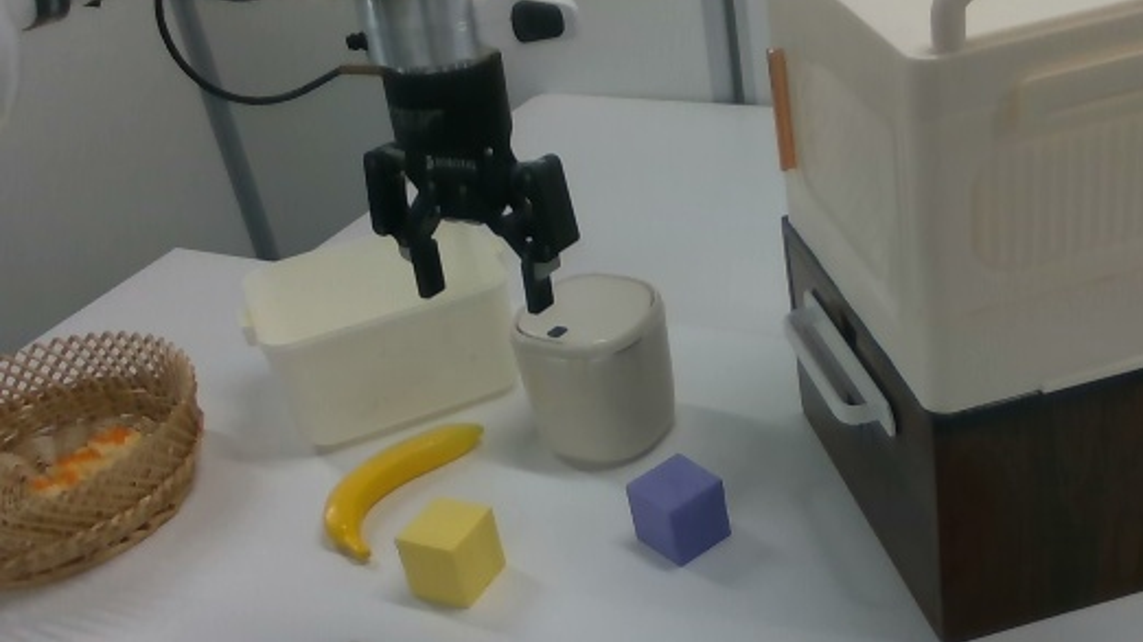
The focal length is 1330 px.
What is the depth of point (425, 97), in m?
0.802
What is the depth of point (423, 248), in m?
0.906
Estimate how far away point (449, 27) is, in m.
0.781
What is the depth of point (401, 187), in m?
0.900
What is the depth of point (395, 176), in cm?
88.5
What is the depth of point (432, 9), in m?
0.773
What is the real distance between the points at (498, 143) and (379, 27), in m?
0.098
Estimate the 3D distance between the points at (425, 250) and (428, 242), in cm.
0.7
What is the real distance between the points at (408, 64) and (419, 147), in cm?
5.0
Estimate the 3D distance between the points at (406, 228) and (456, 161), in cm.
7.3
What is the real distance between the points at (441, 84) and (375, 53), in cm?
4.3
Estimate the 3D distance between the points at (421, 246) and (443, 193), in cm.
5.6
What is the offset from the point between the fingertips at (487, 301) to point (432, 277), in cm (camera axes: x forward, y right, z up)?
1.3, -4.0, 1.8
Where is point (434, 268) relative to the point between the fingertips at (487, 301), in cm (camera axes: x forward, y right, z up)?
1.4, -3.9, 2.4
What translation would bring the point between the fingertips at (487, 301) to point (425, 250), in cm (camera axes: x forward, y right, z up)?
0.4, -4.2, 3.5
